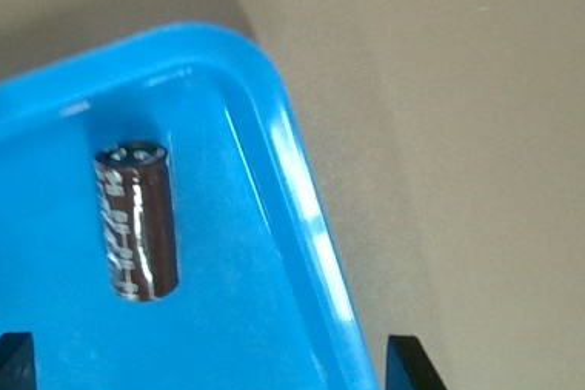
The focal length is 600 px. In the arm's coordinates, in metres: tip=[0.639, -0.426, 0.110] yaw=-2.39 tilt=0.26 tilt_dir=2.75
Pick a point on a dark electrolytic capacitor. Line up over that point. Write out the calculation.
Dark electrolytic capacitor: at (136, 222)
Going straight down, the gripper lands at: (197, 206)
Error right in the picture ≈ -0.024 m
Error up in the picture ≈ 0.008 m, ignoring height (the point only appears below the landing spot because of the viewpoint)
Picture right, in the arm's axes = (cos(yaw), sin(yaw)) = (cos(-2.39), sin(-2.39)) = (-0.731, -0.683)
Picture up, in the arm's axes = (-sin(yaw), cos(yaw)) = (0.683, -0.731)
Move = error right × picture right + error up × picture up = -0.024 × (-0.731, -0.683) + 0.008 × (0.683, -0.731) = (0.023, 0.011) m
New position = tip + move = (0.639, -0.426) + (0.023, 0.011) = (0.662, -0.415) m
Length of the move = √(0.023² + 0.011²) = 0.025 m
Already lined up (within 0.02 m)? 0.025 ≥ 0.02, so no
